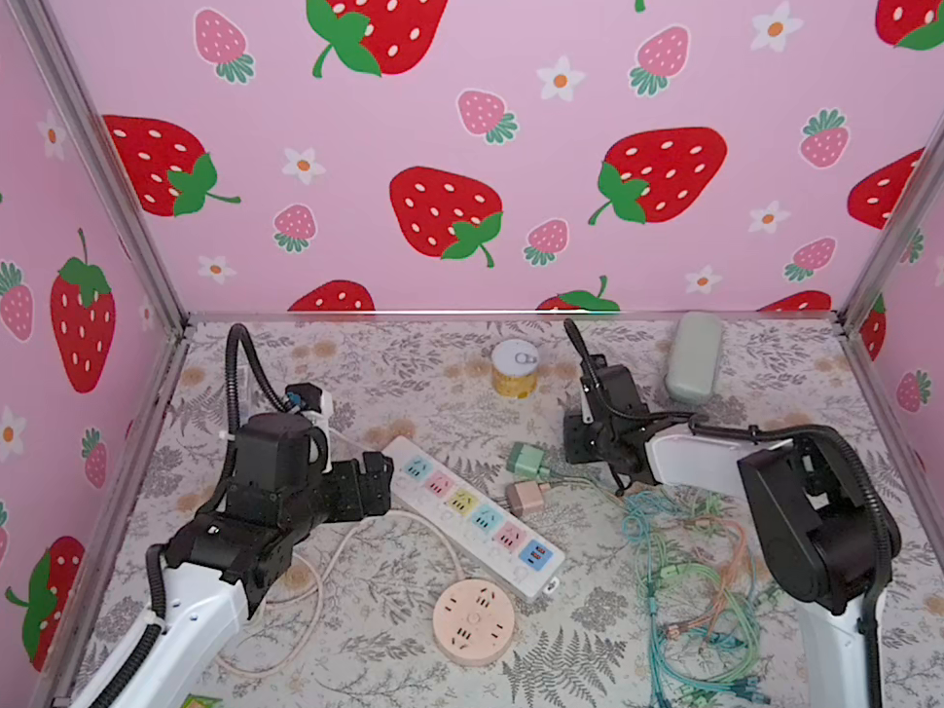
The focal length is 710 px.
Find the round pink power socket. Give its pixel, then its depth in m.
(474, 621), 0.873 m
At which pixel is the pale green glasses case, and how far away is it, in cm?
(695, 349), 116.2 cm
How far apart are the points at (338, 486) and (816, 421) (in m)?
0.769
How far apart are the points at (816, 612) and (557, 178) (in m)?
0.716
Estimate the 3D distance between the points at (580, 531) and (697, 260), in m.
0.516
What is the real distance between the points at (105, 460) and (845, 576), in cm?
98.4
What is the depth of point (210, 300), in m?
1.247
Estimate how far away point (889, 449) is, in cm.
107.8
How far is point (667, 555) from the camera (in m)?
0.955
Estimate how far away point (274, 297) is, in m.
1.251
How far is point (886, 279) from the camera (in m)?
1.184
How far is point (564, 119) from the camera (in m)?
1.001
